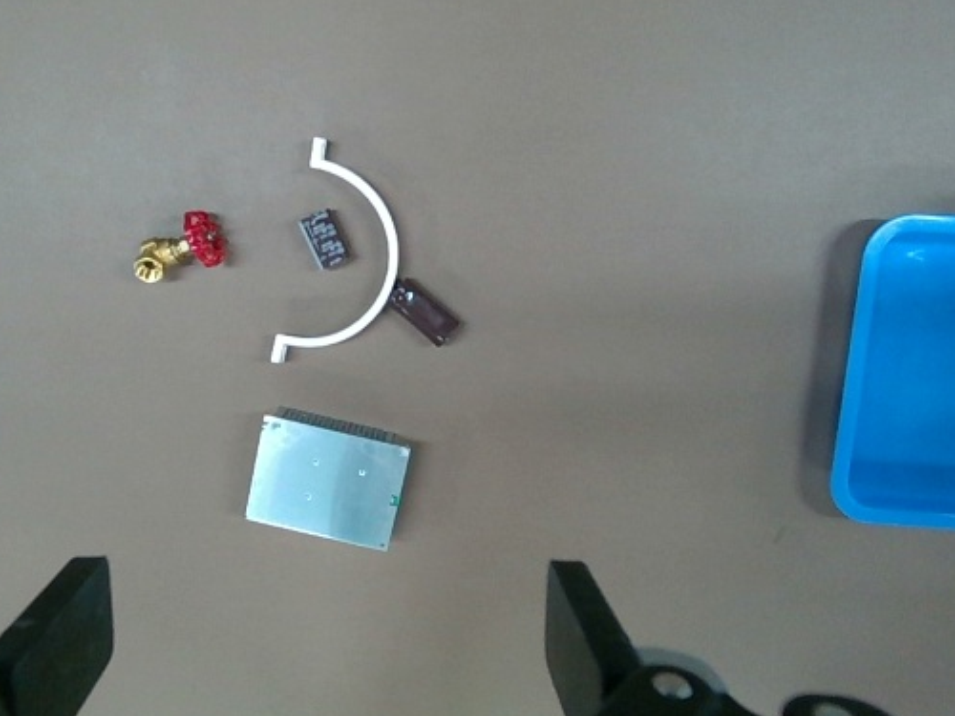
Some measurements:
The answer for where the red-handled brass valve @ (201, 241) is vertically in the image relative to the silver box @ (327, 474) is up.
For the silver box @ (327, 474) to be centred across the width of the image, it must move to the right.
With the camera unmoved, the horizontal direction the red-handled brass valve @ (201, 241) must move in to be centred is right.
